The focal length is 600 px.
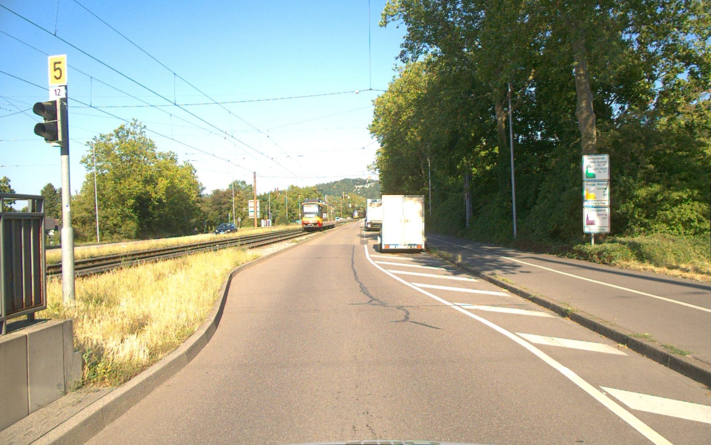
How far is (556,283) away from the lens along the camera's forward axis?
12.6m

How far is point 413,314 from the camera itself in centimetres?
960

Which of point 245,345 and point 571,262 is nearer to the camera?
point 245,345

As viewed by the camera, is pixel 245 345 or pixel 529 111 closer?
pixel 245 345

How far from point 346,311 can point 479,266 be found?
27.9 feet

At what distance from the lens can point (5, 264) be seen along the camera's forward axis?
165 inches

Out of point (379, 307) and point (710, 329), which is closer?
point (710, 329)

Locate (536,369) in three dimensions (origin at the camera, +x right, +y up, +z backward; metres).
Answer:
(1.78, -1.45, -6.06)

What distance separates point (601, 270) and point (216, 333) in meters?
10.4

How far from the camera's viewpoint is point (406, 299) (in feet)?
38.0

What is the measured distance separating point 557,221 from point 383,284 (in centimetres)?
951

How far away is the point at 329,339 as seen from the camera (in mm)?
7717

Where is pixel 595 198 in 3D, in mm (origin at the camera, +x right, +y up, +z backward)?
(6900, 564, -17601)

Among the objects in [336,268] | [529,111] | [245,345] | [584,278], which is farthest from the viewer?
[529,111]

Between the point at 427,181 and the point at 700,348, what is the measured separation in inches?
2403

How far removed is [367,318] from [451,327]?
1377 millimetres

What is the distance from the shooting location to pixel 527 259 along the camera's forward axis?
18988 millimetres

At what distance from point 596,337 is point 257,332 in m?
4.48

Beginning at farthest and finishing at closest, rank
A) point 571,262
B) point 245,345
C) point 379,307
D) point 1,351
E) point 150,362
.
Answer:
point 571,262 > point 379,307 > point 245,345 > point 150,362 > point 1,351

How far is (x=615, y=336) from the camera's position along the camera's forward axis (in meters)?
7.82

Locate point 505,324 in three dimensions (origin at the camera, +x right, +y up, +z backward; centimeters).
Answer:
(211, -147, -876)

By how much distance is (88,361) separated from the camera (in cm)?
508

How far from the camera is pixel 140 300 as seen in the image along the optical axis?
851 cm
